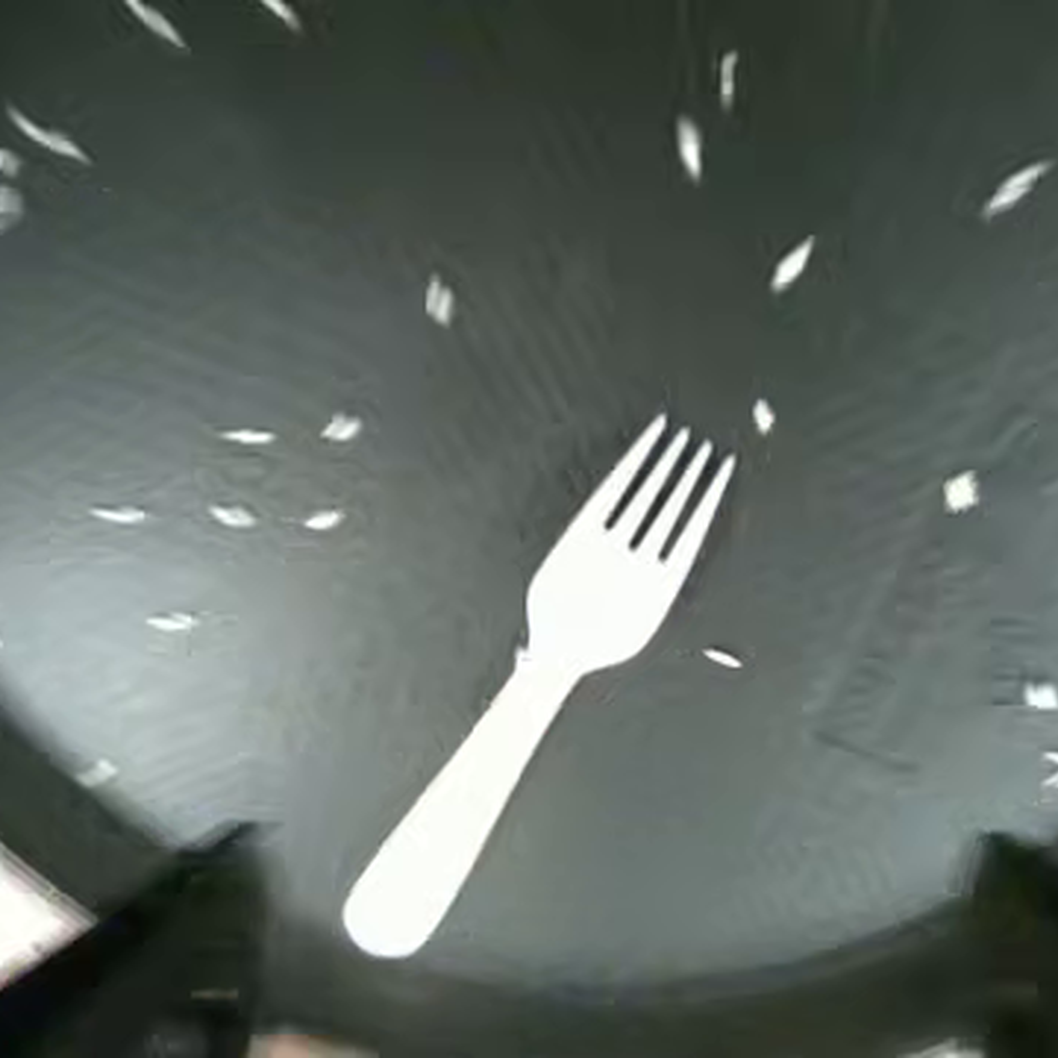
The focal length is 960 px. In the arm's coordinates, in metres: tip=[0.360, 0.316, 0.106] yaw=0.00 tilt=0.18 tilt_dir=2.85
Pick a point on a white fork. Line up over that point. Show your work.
White fork: at (609, 574)
Going straight down, the gripper lands at: (702, 503)
Error right in the picture ≈ -0.019 m
Error up in the picture ≈ -0.017 m
Picture right, in the arm's axes = (cos(yaw), sin(yaw)) = (cos(0.00), sin(0.00)) = (1.000, 0.000)
Picture up, in the arm's axes = (-sin(yaw), cos(yaw)) = (0.000, 1.000)
Move = error right * picture right + error up * picture up = -0.019 * (1.000, 0.000) + (-0.017) * (0.000, 1.000) = (-0.019, -0.017) m
Target = tip + move = (0.360, 0.316) + (-0.019, -0.017) = (0.341, 0.299) m
Distance to move = sqrt((-0.019)^2 + (-0.017)^2) = 0.025 m
Lined up to begin with (within 0.02 m)? 0.025 >= 0.02, so no
